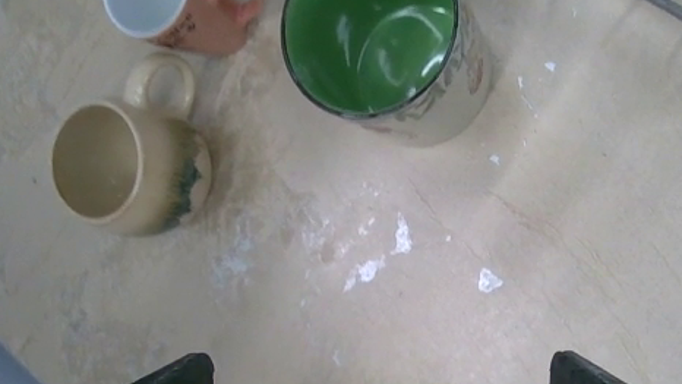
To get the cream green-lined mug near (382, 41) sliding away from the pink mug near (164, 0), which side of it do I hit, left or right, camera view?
left
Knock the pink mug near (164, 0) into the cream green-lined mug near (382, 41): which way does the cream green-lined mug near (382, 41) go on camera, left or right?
right
